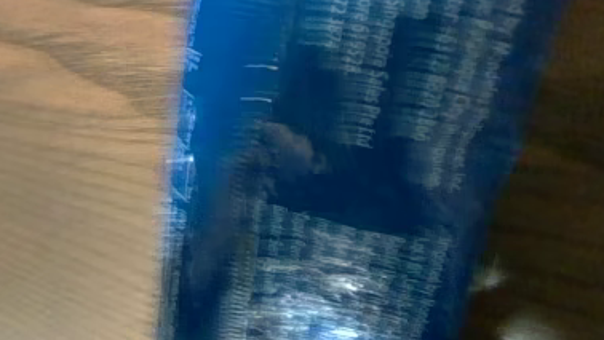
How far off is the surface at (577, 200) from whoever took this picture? Approximately 8.1 centimeters.
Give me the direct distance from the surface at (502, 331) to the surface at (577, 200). Approximately 2.6 centimeters.
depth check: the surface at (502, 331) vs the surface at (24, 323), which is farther The surface at (24, 323).
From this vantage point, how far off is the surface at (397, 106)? Approximately 7.1 centimeters.
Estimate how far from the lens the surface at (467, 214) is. Approximately 7.6 centimeters.
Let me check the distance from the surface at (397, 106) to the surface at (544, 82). Approximately 2.5 centimeters.
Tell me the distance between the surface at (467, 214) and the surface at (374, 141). Approximately 1.7 centimeters.
